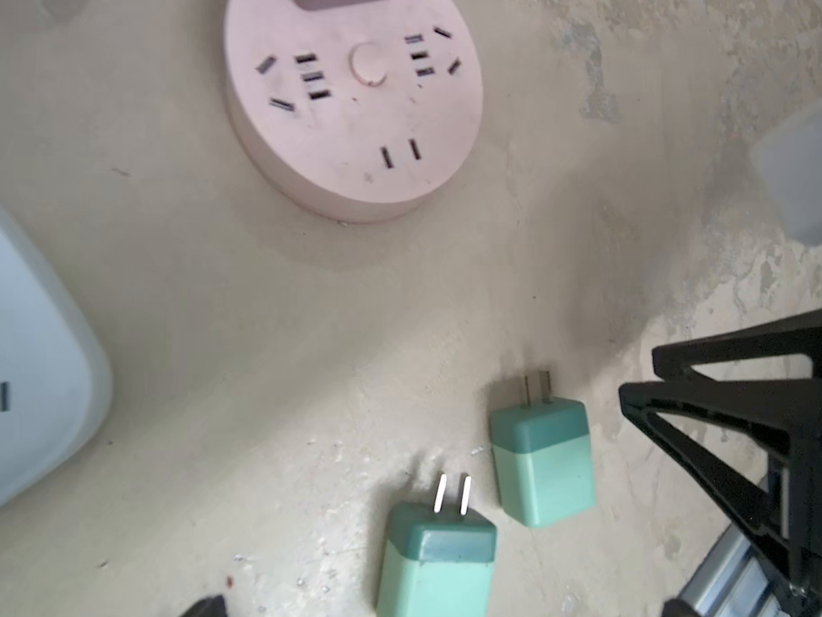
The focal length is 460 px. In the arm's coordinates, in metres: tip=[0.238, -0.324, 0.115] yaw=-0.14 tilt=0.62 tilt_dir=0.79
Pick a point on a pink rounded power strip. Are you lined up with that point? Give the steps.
Pink rounded power strip: at (354, 85)
Spot straight below the gripper: (339, 448)
Gap right in the picture ≈ 0.003 m
Gap up in the picture ≈ 0.133 m
Picture right, in the arm's axes = (cos(yaw), sin(yaw)) = (cos(-0.14), sin(-0.14)) = (0.990, -0.140)
Picture up, in the arm's axes = (-sin(yaw), cos(yaw)) = (0.140, 0.990)
Move = gap right · picture right + gap up · picture up = 0.003 · (0.990, -0.140) + 0.133 · (0.140, 0.990) = (0.022, 0.131) m
Target = tip + move = (0.238, -0.324) + (0.022, 0.131) = (0.260, -0.193) m
Distance to move = √(0.022² + 0.131²) = 0.133 m
Lined up (within 0.02 m)? 0.133 ≥ 0.02, so no
